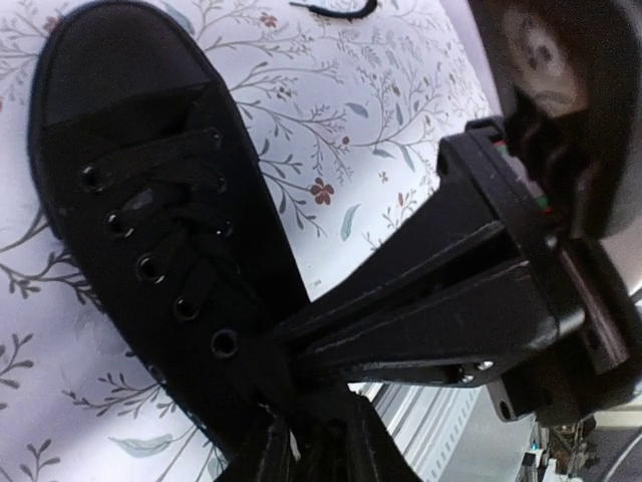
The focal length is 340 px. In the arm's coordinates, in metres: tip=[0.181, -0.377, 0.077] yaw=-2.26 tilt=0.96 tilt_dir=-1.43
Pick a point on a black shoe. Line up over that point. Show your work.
Black shoe: pixel (154, 195)
Going straight down, the gripper lands at: (319, 409)
Offset right in the image ≈ -0.044 m
Offset up in the image ≈ 0.064 m
Image right, in the arm's axes = (cos(yaw), sin(yaw)) = (cos(-2.26), sin(-2.26)) = (-0.636, -0.772)
Image up, in the arm's axes = (-sin(yaw), cos(yaw)) = (0.772, -0.636)
Move = offset right · image right + offset up · image up = -0.044 · (-0.636, -0.772) + 0.064 · (0.772, -0.636) = (0.077, -0.007) m
Goal = tip + move = (0.181, -0.377) + (0.077, -0.007) = (0.258, -0.384) m
Distance to move = √(0.077² + (-0.007)²) = 0.077 m
Lined up before moving (within 0.02 m)? 0.077 ≥ 0.02, so no
